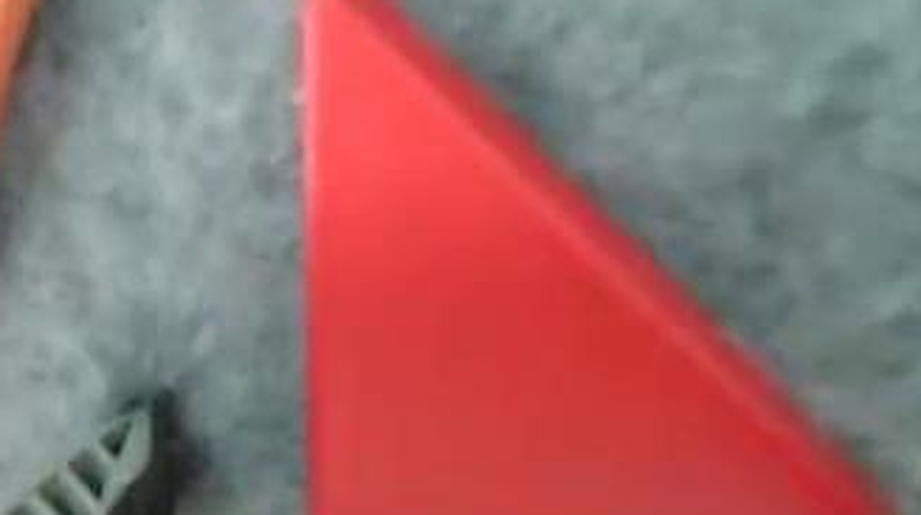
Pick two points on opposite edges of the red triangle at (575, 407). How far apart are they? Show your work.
Actual span ≈ 3.7 cm
Edges: (308, 411), (798, 405)
Apparent span = √((798 - 308)² + (411 - 405)²) = 490 px
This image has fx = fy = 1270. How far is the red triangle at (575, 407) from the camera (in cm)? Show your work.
Depth = focal length × actual span / apparent span = 1270 × 3.7 / 490 = 9.6 cm
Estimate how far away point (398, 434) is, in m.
0.10
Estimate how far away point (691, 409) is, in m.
0.09
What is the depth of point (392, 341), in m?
0.09
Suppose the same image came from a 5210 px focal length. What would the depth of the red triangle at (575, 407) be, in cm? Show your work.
Depth = focal length × actual span / apparent span = 5210 × 3.7 / 490 = 39.3 cm
